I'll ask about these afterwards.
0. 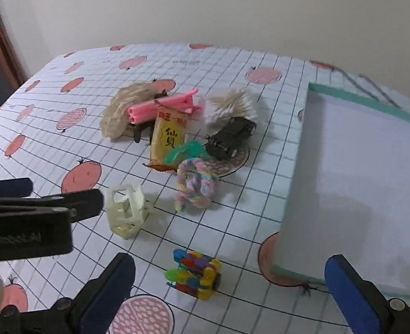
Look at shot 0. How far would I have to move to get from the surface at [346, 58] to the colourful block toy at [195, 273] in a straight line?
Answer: 552 millimetres.
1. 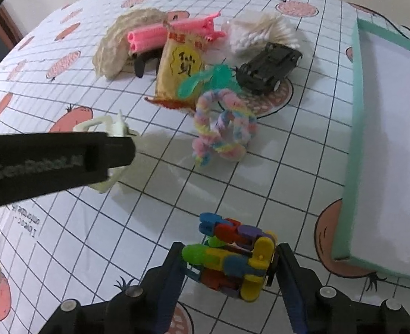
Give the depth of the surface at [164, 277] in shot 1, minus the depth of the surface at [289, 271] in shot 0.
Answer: -88 millimetres.
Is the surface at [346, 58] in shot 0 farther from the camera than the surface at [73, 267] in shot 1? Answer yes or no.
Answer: Yes.
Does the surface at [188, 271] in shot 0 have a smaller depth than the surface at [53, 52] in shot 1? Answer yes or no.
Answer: Yes.
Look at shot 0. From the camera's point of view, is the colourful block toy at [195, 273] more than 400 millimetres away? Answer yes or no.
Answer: No.
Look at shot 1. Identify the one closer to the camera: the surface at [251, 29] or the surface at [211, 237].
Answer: The surface at [211, 237].
